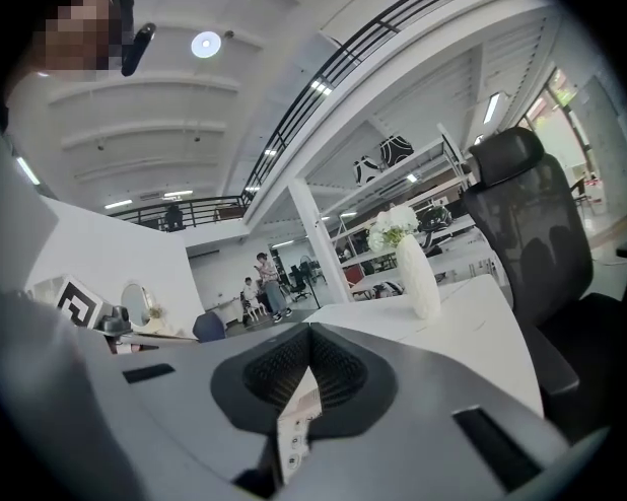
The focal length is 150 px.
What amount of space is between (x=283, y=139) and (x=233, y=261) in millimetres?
3882

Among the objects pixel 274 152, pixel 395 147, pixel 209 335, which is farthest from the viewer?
pixel 274 152

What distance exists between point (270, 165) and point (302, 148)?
1595mm

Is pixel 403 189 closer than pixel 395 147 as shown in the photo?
No

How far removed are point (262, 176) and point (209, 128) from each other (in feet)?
10.010

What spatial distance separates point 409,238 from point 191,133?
21.515 feet

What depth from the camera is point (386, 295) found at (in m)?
1.504

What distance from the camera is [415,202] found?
135.4 centimetres

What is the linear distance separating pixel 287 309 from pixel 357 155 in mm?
3684

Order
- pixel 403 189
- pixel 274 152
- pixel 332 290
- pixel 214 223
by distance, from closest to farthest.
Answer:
pixel 332 290 → pixel 274 152 → pixel 214 223 → pixel 403 189

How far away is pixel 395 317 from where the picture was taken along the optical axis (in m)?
0.376

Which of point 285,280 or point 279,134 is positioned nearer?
point 279,134

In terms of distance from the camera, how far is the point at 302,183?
8.155 ft

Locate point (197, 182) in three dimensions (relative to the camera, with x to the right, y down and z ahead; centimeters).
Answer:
(-540.4, -317.6, 573.1)

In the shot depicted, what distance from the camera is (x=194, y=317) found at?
1732 millimetres

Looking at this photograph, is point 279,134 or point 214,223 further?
point 214,223

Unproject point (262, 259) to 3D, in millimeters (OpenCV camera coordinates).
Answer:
(-1135, 193, 3288)

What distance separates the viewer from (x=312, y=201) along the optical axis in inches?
98.14

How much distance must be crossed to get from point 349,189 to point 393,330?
478.1 cm

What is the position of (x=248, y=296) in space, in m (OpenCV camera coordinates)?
(-1.625, 1.154, 3.556)

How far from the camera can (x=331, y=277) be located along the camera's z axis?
2.377 meters

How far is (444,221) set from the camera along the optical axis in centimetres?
128.1

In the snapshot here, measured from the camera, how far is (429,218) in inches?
54.76
